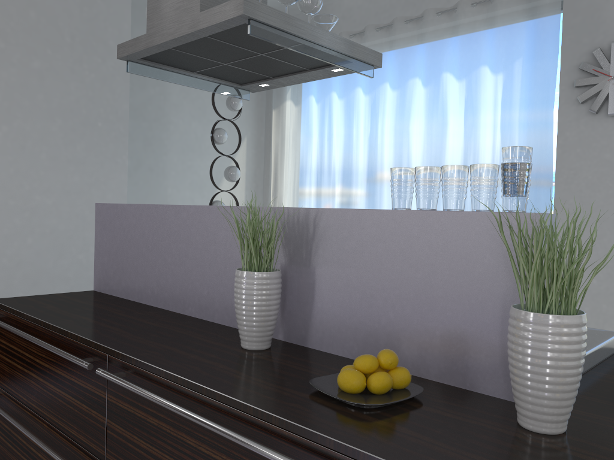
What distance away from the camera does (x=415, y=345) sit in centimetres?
143

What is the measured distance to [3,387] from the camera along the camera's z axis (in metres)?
2.26

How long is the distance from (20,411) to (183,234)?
0.95 metres

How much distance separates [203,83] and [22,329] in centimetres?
164

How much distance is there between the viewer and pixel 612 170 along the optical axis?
3.66 meters

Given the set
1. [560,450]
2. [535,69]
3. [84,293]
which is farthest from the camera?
[535,69]

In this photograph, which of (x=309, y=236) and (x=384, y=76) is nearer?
(x=309, y=236)

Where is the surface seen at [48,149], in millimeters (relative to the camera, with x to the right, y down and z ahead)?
(-1785, -558, 3677)

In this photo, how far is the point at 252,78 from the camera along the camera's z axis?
302cm

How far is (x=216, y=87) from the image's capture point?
10.2ft

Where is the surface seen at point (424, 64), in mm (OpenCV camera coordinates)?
(1038, -1463, 4709)

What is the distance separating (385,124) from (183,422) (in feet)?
13.6

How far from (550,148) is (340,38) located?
2.33 m

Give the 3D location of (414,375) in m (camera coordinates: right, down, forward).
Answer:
(0.29, 0.39, 1.43)

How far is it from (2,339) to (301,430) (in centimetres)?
175

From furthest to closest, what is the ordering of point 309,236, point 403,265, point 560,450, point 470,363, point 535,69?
point 535,69 > point 309,236 > point 403,265 > point 470,363 > point 560,450

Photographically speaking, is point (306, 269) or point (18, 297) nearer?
point (306, 269)

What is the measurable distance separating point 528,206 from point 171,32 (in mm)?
2979

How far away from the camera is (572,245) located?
106cm

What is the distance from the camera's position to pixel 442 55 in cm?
466

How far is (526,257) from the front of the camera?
112 cm

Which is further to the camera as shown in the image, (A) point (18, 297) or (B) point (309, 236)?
(A) point (18, 297)

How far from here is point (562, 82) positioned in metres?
3.89
